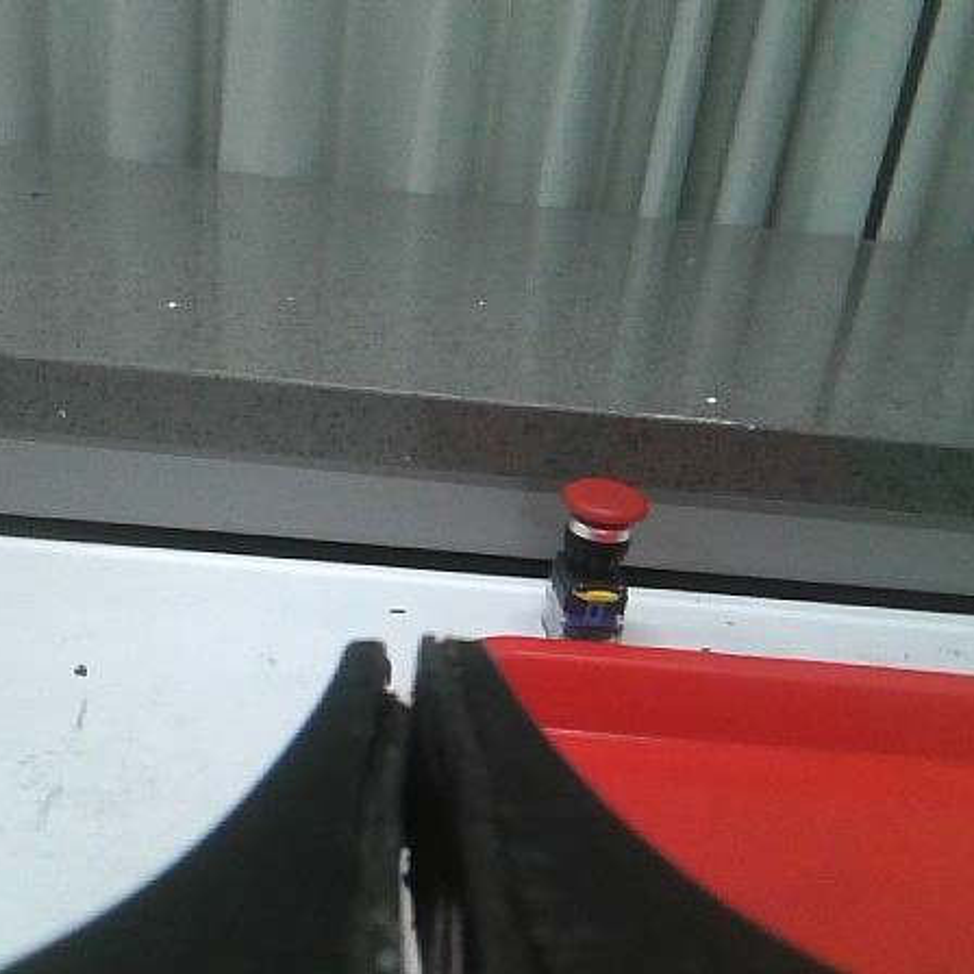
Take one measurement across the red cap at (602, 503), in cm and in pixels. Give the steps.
Actual span ≈ 3.8 cm
Edges: (566, 503), (648, 503)
Apparent span = 648 − 566 = 82 px
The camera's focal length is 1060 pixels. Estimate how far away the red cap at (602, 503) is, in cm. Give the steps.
Depth = focal length × actual span ÷ apparent span = 1060 × 3.8 ÷ 82 = 49.1 cm
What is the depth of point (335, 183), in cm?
108.1
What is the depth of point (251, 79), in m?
1.012
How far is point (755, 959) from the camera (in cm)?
6.4
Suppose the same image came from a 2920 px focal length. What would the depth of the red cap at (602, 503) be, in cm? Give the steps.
Depth = focal length × actual span ÷ apparent span = 2920 × 3.8 ÷ 82 = 135.3 cm
